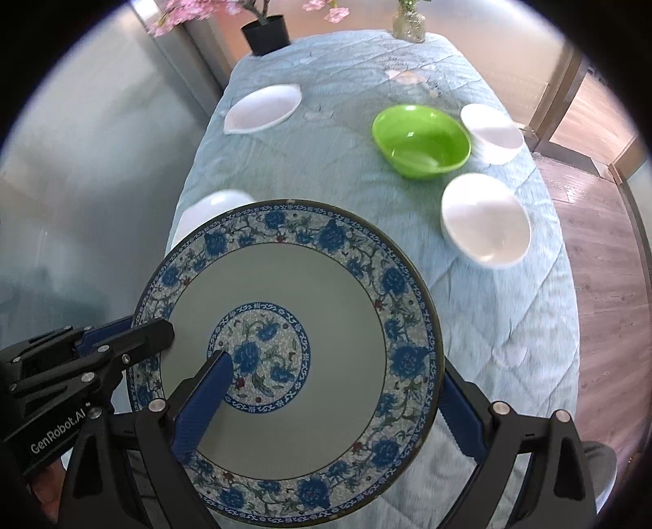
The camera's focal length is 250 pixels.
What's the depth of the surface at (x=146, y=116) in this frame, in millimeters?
500 millimeters

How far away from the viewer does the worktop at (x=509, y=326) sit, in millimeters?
218 millimeters

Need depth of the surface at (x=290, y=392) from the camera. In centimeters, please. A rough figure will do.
11 centimeters

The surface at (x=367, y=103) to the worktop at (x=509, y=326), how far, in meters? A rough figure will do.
0.39 meters

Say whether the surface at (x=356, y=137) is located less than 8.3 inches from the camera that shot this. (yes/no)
no

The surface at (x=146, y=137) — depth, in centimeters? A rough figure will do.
54 centimeters

